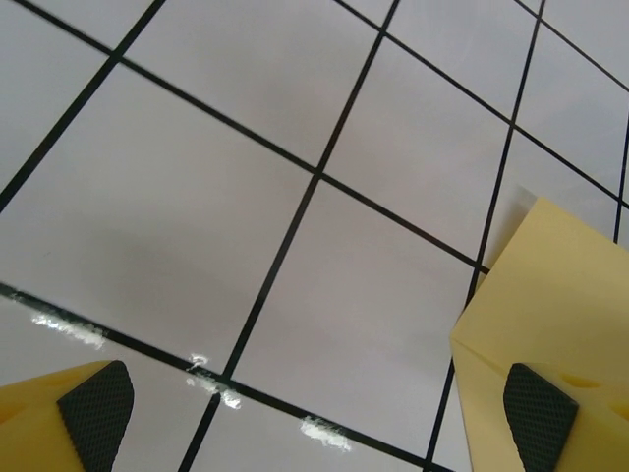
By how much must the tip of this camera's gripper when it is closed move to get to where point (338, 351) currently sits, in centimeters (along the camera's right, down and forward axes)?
(1.0, 1.5, 7.5)

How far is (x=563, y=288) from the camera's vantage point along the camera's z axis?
22.4cm

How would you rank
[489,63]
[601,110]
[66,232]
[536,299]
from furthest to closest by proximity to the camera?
1. [601,110]
2. [489,63]
3. [536,299]
4. [66,232]

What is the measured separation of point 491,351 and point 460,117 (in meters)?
0.132

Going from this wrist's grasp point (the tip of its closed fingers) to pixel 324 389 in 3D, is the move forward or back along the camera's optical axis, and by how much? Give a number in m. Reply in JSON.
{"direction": "forward", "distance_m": 0.070}

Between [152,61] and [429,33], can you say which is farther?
[429,33]

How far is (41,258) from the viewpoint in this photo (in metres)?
0.137

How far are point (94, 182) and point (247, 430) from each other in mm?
112

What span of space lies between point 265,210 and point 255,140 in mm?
34

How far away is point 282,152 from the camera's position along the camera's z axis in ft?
0.592

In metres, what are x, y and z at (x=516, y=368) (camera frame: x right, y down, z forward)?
(0.047, 0.030, 0.089)

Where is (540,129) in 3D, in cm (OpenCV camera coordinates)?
(14.8, -7.1, 25.0)

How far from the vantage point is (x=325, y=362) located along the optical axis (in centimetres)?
16.6

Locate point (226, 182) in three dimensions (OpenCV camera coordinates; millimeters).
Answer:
(-37, -24, 168)

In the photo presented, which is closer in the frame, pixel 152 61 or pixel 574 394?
pixel 574 394

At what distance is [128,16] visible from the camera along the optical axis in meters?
0.168

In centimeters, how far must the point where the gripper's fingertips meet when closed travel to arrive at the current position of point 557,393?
5.0

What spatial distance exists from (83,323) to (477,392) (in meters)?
0.177

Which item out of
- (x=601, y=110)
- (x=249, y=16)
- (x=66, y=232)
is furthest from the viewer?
(x=601, y=110)

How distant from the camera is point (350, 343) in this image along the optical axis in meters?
0.172

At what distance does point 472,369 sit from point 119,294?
6.46 inches

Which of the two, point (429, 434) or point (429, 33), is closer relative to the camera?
point (429, 434)

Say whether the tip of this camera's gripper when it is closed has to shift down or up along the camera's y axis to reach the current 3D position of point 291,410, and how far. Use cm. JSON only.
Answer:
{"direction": "down", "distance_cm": 3.5}

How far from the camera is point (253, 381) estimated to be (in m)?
0.154

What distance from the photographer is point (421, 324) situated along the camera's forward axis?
18.7cm

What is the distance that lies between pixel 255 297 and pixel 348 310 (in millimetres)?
43

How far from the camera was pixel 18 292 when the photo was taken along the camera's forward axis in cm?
13.3
